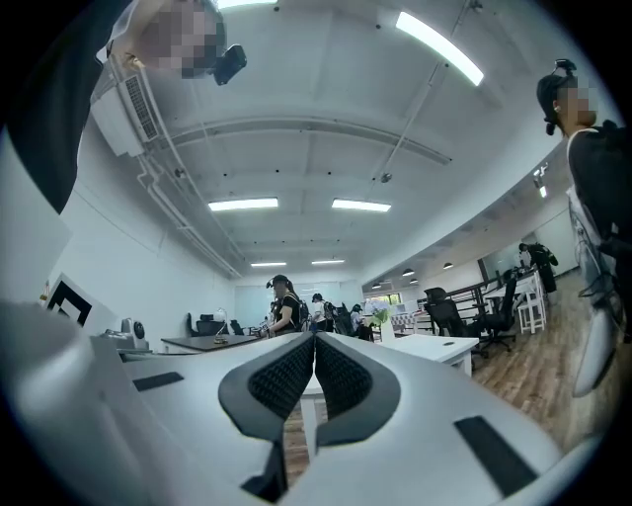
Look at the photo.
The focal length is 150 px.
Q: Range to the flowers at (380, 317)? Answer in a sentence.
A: The depth is 0.75 m.
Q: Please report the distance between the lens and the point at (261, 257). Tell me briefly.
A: 5.79 m or so.
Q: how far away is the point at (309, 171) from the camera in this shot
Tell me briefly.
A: Depth: 2.75 m.
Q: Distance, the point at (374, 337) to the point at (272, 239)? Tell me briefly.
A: 5.04 m or so.
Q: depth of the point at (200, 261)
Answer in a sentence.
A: The camera is 3.68 m from the point at (200, 261).
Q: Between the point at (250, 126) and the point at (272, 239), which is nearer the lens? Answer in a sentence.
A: It looks like the point at (250, 126) is nearer.
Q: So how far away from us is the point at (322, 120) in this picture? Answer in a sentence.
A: That's 1.63 m.
